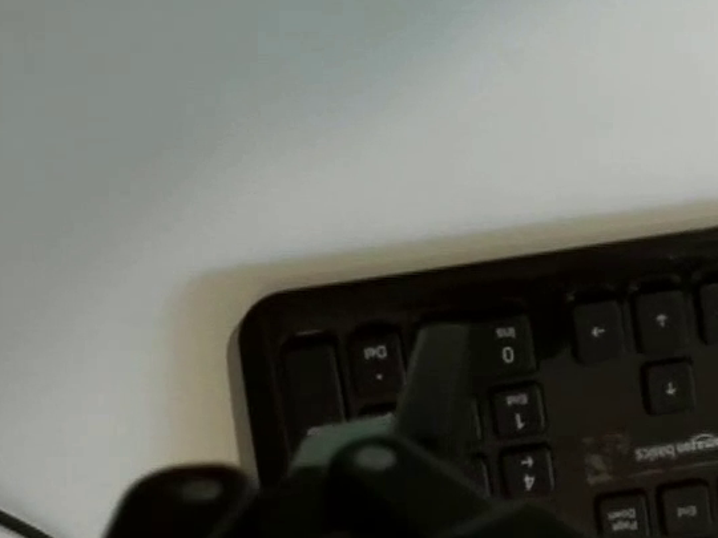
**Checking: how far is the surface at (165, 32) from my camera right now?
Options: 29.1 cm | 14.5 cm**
29.1 cm

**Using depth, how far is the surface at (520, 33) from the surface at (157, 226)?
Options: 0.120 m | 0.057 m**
0.120 m

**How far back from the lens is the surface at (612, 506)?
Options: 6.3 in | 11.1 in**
11.1 in

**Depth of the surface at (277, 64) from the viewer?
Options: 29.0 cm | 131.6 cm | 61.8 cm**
29.0 cm

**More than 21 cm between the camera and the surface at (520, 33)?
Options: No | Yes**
Yes

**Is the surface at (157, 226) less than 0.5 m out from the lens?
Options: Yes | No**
Yes

